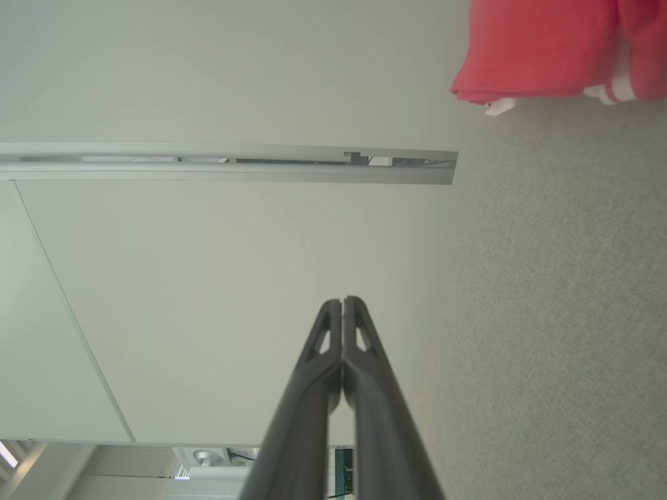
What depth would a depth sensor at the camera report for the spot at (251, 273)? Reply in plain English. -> That's 86.7 centimetres.
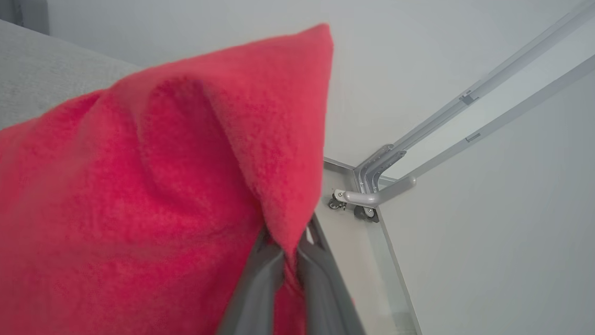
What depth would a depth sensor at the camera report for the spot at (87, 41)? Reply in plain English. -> That's 50.5 centimetres.
